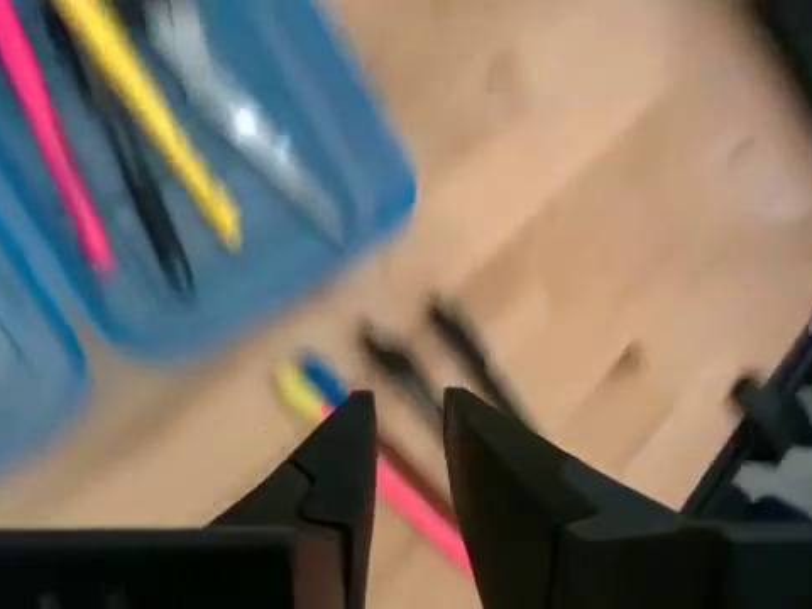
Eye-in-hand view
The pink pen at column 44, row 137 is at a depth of 20.1 centimetres.
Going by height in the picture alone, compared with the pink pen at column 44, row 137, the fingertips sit lower.
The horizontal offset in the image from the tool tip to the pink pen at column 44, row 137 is 12.5 centimetres to the left.
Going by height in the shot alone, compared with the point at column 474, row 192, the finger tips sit lower.
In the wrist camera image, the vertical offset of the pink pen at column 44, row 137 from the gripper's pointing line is 4.7 centimetres up.
